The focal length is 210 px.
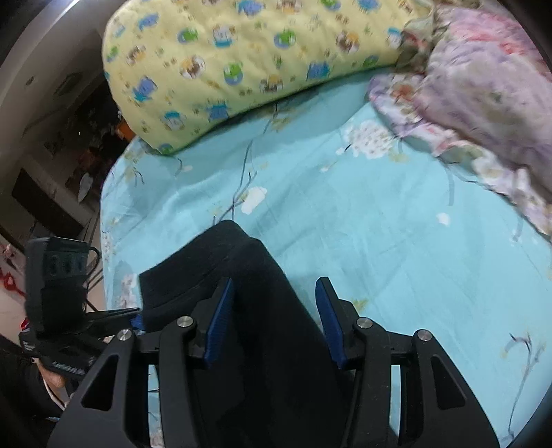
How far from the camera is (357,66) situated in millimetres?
202

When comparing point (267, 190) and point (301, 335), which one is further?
point (267, 190)

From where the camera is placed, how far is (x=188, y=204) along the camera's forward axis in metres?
0.24

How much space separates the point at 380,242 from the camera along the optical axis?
0.14 metres

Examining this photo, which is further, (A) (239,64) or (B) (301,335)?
(A) (239,64)

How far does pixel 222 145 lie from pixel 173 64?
13.4 cm

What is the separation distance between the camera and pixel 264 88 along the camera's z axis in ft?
0.72

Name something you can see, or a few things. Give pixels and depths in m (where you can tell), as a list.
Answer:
- pants [269, 275]: 0.134 m
- yellow cartoon-print pillow [241, 58]: 0.187 m
- pink floral pillow [483, 86]

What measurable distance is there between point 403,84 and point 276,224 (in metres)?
0.23

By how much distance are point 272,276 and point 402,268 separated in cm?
9.2

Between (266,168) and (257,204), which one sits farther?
(266,168)

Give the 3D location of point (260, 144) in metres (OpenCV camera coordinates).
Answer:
(-0.017, -0.103, 0.249)

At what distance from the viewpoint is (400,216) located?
14.5cm

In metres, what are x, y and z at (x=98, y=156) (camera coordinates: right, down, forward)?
(-3.151, -1.280, 2.675)

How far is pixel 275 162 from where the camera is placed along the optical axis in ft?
0.75

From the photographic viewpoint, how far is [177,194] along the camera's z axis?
9.81 inches

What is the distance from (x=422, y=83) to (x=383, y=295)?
0.24 meters

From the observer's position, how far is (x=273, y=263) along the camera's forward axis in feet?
0.46
